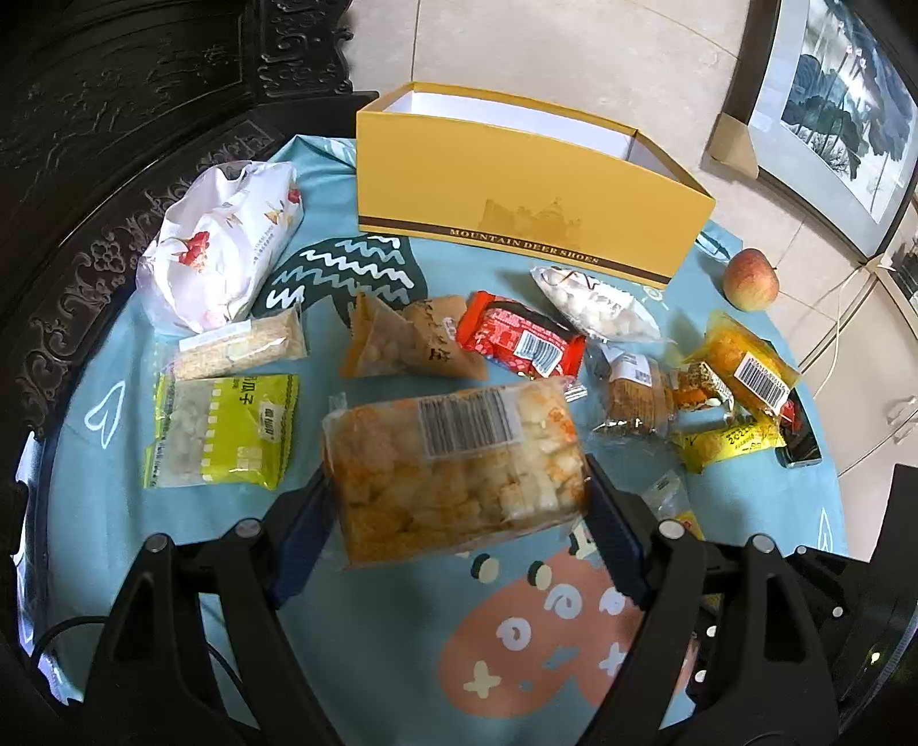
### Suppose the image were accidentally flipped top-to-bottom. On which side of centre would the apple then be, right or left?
right

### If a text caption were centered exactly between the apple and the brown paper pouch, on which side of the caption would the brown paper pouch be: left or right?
left

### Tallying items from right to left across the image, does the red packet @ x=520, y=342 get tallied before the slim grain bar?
yes

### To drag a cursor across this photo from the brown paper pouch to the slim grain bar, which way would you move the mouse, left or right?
left

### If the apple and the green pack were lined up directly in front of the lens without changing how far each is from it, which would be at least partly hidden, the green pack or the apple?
the apple

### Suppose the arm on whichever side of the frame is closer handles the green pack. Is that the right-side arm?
no

